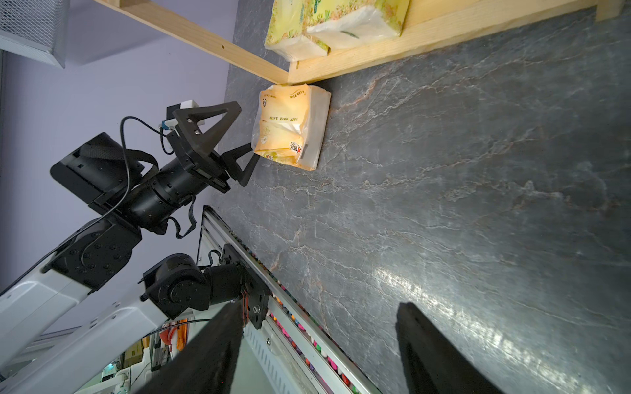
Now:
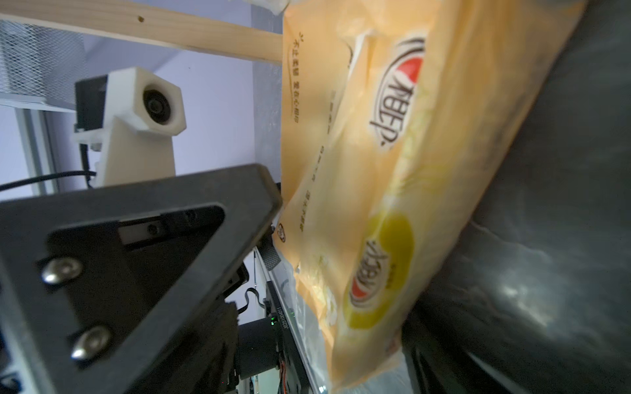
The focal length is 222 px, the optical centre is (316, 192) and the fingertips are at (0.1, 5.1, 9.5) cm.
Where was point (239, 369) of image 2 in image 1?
[212, 293]
